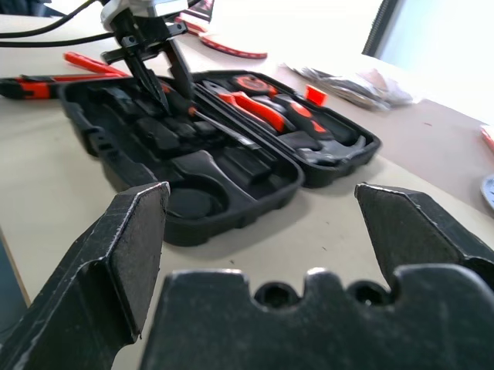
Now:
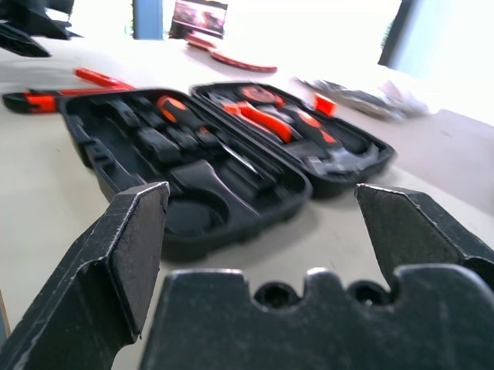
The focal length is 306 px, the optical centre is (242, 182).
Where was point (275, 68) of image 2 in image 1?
[265, 55]
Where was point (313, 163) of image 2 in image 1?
[305, 152]
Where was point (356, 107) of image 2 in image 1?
[344, 96]
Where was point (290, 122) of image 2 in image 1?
[283, 112]
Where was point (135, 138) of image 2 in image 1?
[134, 126]
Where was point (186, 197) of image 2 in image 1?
[187, 184]
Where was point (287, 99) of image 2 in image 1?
[280, 89]
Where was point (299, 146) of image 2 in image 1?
[292, 136]
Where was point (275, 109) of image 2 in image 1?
[269, 99]
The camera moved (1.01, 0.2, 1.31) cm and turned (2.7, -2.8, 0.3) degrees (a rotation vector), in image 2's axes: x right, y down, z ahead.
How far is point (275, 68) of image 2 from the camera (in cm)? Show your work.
Same point in image 1: (265, 55)
Lens distortion: small
Corrected for the turn = (265, 55) rotated by (-2.7, 2.8, -0.3) degrees = (279, 71)
Disparity in x = 279 - 275 = 4 px, too small to triangulate
Depth by eye ≈ 67.7 cm
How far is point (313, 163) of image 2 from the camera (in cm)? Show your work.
Same point in image 1: (305, 152)
Lens distortion: small
Corrected for the turn = (305, 152) rotated by (-2.7, 2.8, -0.3) degrees = (320, 166)
Disparity in x = 320 - 313 = 7 px, too small to triangulate
Depth by eye ≈ 27.0 cm
